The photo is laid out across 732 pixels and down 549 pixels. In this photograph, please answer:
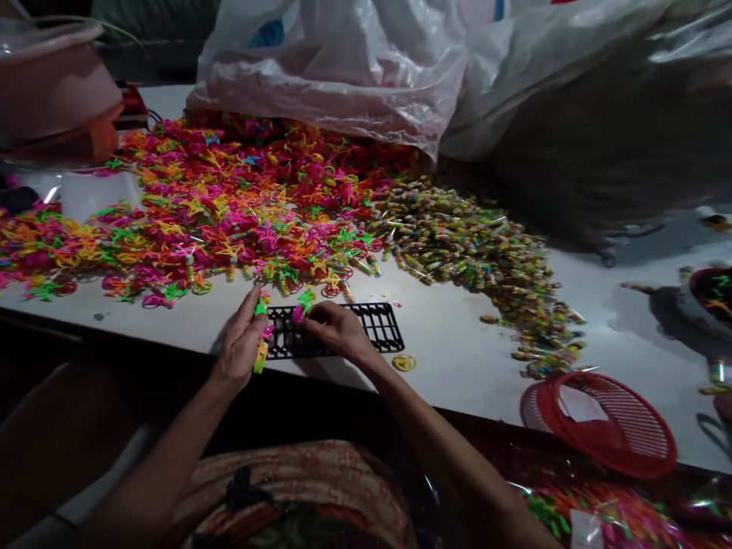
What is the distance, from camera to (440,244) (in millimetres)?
530

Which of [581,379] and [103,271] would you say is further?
[581,379]

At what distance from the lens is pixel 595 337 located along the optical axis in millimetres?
548

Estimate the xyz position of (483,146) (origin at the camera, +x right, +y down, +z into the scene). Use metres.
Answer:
(0.238, -0.367, 0.624)

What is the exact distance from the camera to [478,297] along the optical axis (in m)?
0.52

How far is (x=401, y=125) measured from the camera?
0.49 metres

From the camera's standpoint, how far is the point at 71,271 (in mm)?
291

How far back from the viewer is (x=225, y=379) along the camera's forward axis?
0.21 meters

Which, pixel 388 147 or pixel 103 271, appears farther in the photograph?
pixel 388 147

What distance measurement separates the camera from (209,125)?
0.52 m

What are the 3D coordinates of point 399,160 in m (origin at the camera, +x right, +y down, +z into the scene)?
(0.067, -0.346, 0.604)

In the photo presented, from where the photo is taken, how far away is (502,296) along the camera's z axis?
526 millimetres

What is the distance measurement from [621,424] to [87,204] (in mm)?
996

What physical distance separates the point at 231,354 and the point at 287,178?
509mm

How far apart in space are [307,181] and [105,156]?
1.586 ft

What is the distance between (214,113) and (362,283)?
0.63m

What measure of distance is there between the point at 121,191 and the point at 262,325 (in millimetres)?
526

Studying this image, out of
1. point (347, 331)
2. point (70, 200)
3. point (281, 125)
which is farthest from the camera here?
point (281, 125)

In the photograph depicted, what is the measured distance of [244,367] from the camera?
0.735 feet

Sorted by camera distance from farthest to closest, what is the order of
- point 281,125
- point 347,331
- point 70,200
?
1. point 281,125
2. point 70,200
3. point 347,331

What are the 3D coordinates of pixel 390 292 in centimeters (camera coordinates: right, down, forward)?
(3.7, 4.5, 46.5)

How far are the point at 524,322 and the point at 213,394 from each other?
1.667 ft

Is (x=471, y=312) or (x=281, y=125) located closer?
(x=471, y=312)
